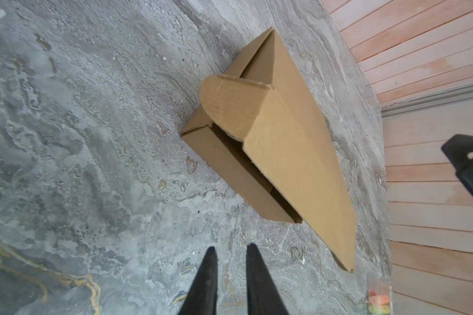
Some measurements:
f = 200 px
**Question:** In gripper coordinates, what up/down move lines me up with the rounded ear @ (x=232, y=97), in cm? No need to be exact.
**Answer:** 6 centimetres up.

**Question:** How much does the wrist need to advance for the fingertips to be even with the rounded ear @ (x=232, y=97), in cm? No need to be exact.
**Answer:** 5 centimetres.

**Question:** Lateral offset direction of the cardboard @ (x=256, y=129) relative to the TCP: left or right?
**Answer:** Right.

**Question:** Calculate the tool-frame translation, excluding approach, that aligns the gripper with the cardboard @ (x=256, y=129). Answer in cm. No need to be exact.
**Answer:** 1 centimetre right; 4 centimetres up.

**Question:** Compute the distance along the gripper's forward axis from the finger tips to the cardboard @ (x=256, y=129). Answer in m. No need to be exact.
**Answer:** 0.04 metres.

